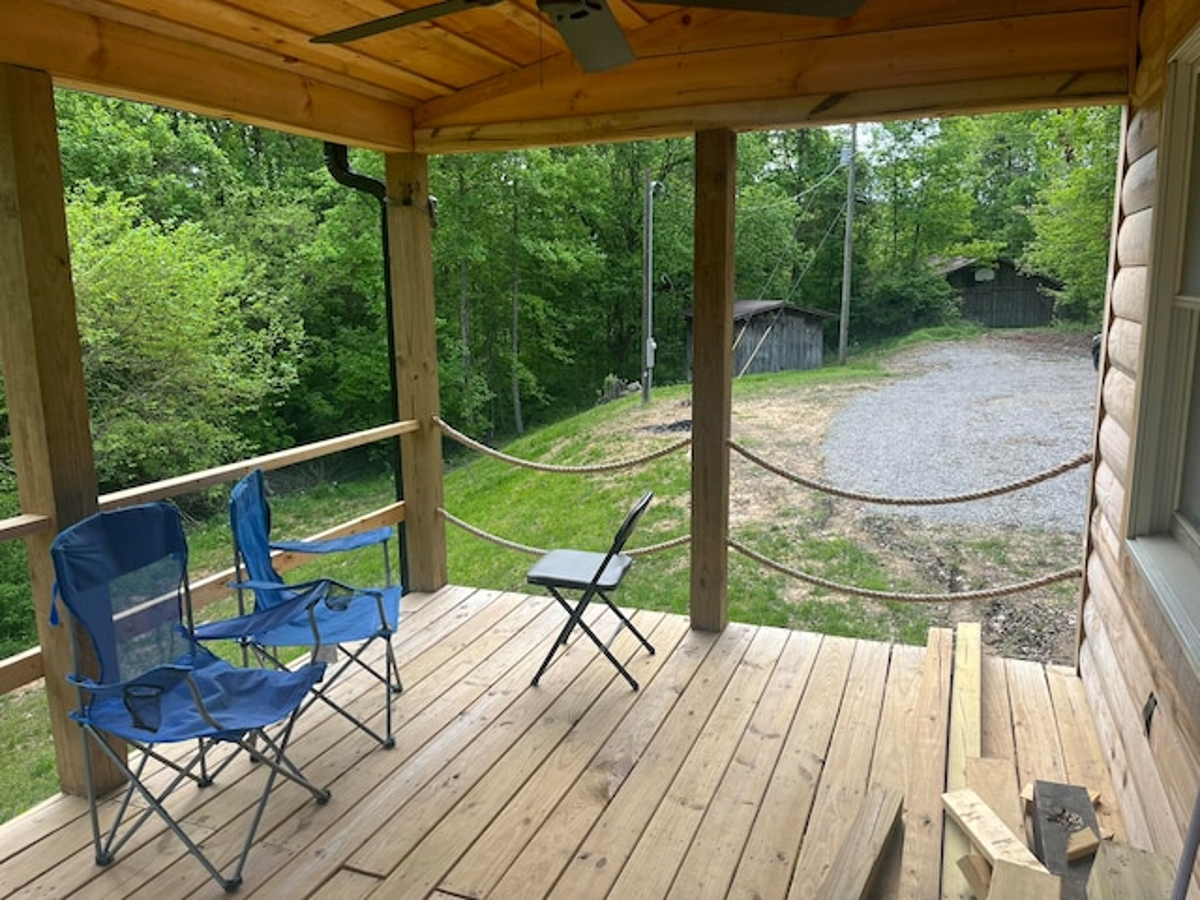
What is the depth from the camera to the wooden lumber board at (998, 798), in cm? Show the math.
Edges: (1011, 760), (1023, 842)
True size parallel to the image plane ≈ 23.4 cm
Size in pixels = √((1023 − 1011)² + (842 − 760)²) = 83 px
Focal length ≈ 870 px
Depth = focal length × true size / size in pixels = 870 × 23.4 / 83 = 245.3 cm
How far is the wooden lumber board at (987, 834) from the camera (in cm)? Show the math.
Edges: (963, 788), (1042, 871)
True size parallel to the image plane ≈ 29.0 cm
Size in pixels = √((1042 − 963)² + (871 − 788)²) = 115 px
Depth = focal length × true size / size in pixels = 870 × 29.0 / 115 = 219.4 cm
